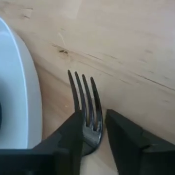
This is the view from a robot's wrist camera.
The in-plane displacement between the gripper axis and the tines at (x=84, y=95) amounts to 0.7 cm left and 1.1 cm up.
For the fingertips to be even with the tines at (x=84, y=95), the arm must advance 0.9 cm.
